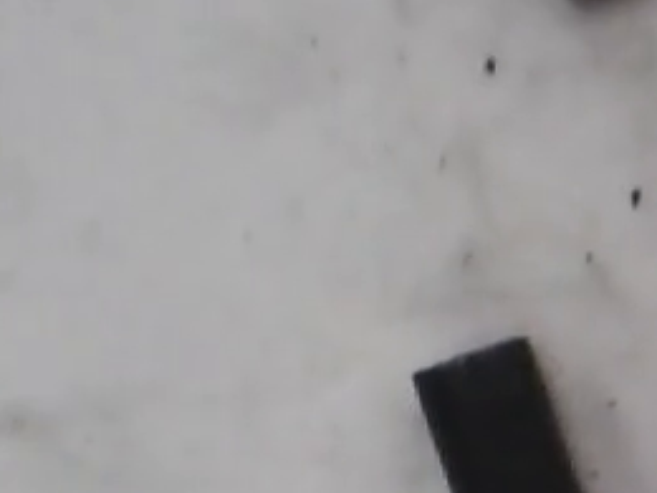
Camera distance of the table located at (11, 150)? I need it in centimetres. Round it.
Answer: The table located at (11, 150) sits about 20 cm away.
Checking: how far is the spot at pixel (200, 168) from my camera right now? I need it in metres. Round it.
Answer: 0.20 m, roughly.
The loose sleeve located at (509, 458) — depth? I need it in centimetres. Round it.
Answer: It's roughly 17 cm from the lens.
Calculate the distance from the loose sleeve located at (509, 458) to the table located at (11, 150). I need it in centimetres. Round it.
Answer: Close to 9 cm.
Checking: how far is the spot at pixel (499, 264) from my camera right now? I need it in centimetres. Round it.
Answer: It's 18 cm away.
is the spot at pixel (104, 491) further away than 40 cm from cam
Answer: no
